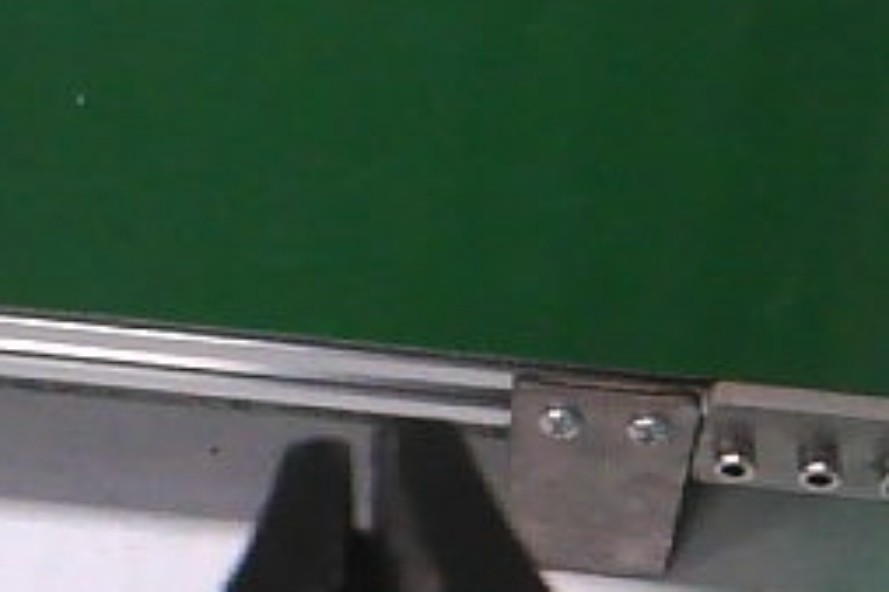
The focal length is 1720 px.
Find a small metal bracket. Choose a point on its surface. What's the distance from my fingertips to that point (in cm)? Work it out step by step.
Where the fingertips would meet: pixel (404, 569), depth ≈ 11.7 cm
Small metal bracket: pixel (600, 450), depth ≈ 31.4 cm
Forward = object depth − fingertip depth = 31.4 − 11.7 = 19.7 cm
Right of the fingertips ≈ 4.1 cm
Down from the fingertips ≈ 3.2 cm
Distance = √(forward² + right² + down²) = √(19.7² + 4.1² + 3.2²) = 20.4 cm
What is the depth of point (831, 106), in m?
0.343
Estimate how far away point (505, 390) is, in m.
0.308
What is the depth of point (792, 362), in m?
0.304
